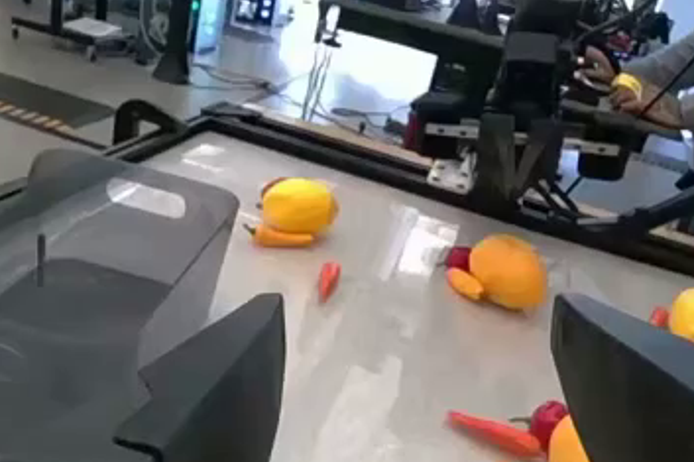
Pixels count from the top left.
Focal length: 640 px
distance from fingertips to the grey basket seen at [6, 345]? Approx. 22.1 centimetres
